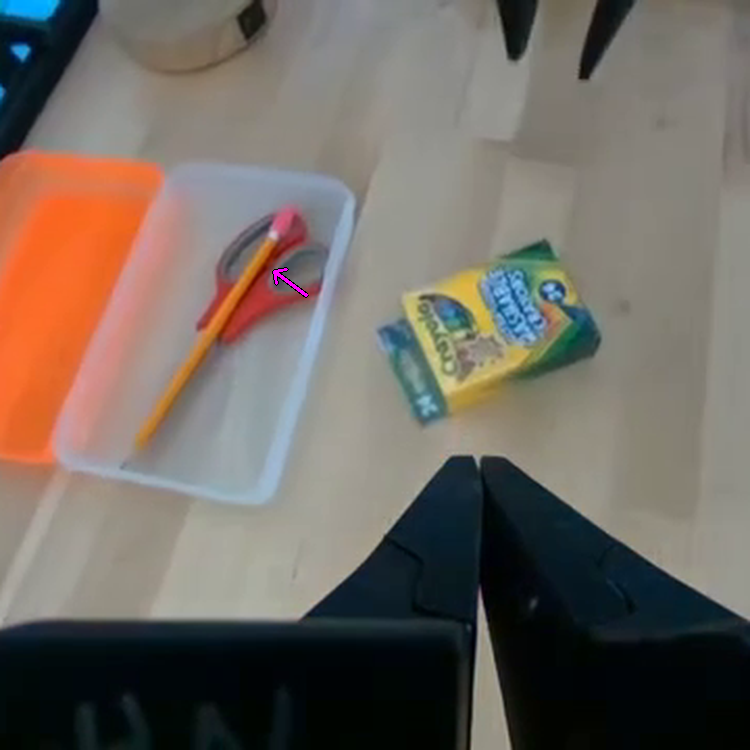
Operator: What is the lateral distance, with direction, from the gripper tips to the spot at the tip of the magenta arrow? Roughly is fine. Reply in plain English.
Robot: 102mm to the left to line up with the spot at the tip of the magenta arrow.
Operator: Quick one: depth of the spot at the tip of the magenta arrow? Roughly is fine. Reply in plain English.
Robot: I'd say 445mm.
